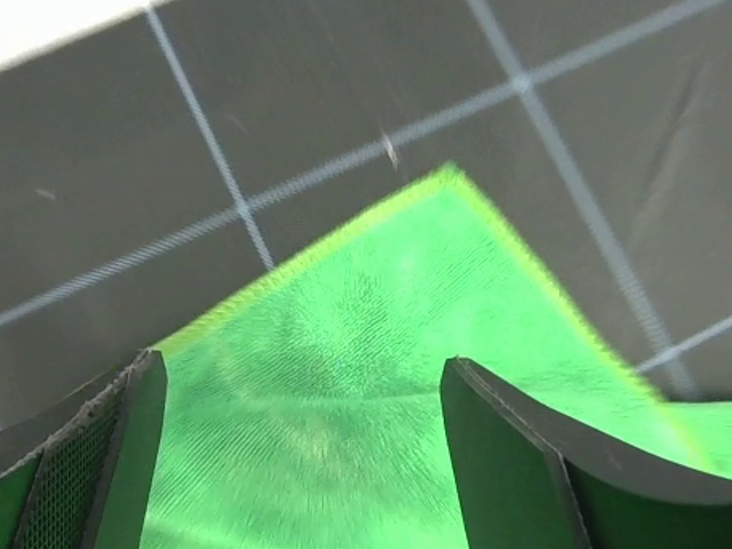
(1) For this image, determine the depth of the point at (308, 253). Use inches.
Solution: roughly 8.4 inches
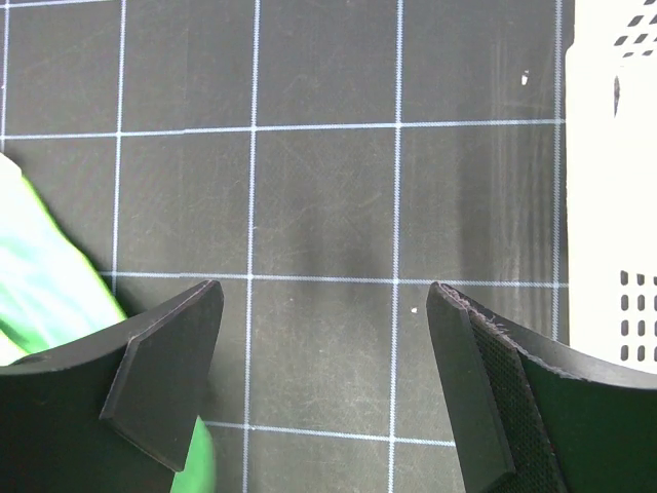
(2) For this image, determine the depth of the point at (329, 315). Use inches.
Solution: roughly 11.1 inches
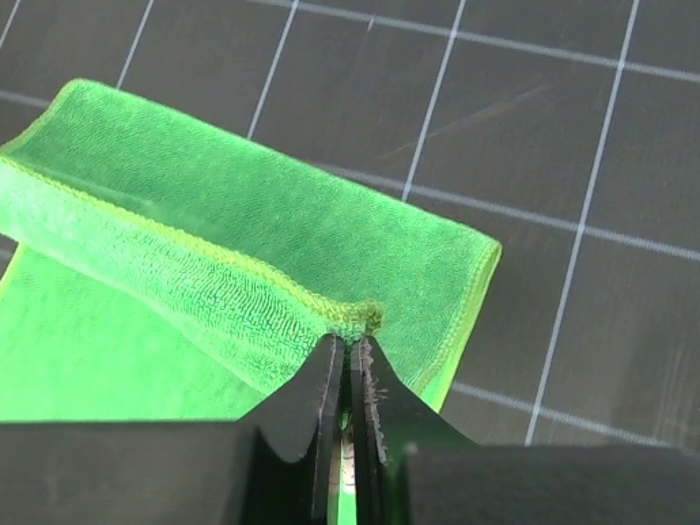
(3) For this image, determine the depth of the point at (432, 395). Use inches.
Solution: roughly 11.7 inches
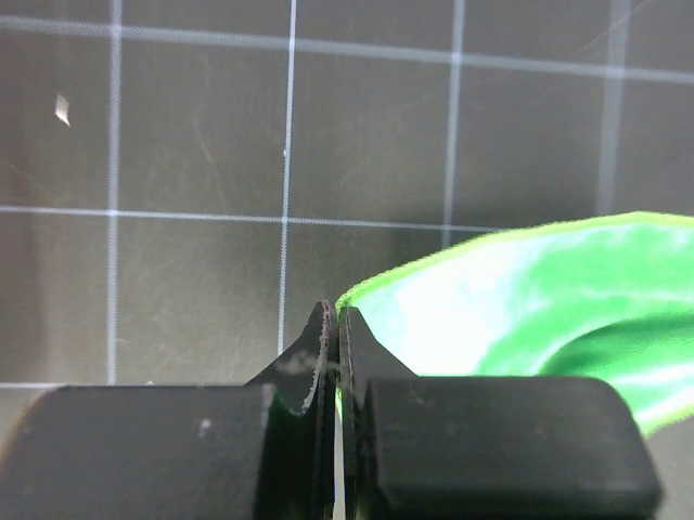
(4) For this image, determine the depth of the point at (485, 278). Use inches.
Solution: roughly 8.0 inches
